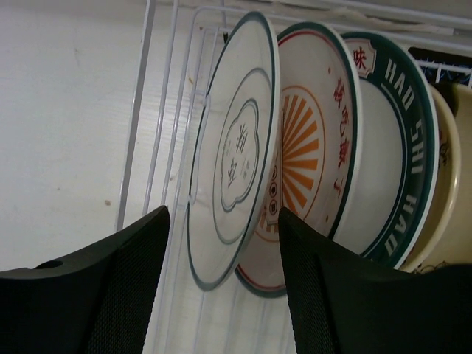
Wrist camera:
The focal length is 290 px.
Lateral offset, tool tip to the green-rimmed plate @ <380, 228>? 8.4cm right
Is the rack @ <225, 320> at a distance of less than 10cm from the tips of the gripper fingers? No
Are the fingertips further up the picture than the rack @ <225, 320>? Yes
